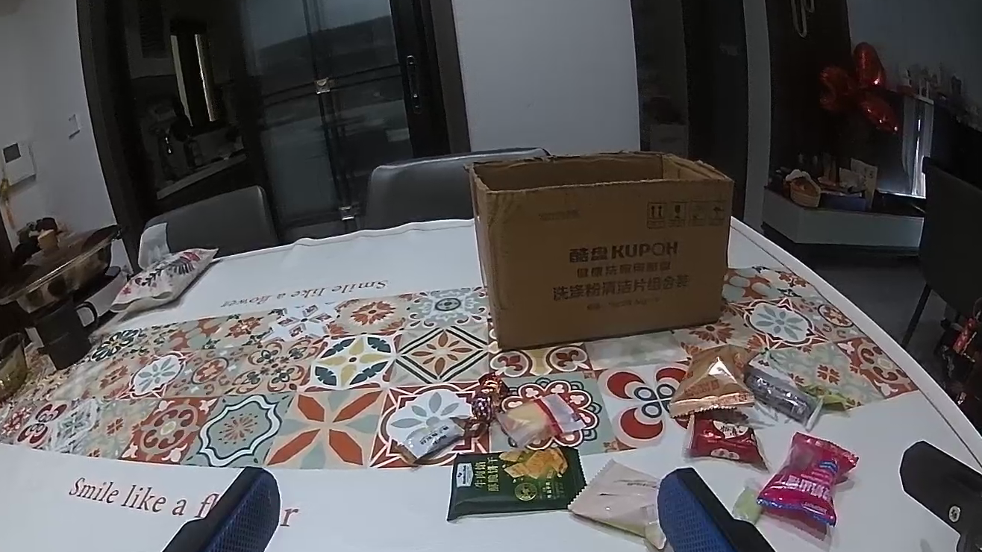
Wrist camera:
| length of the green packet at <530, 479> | 3.5 in |
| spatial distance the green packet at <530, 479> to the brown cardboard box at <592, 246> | 8.1 in |
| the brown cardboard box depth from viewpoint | 14.9 in |
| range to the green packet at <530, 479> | 11.4 in |
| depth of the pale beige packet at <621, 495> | 10.5 in |
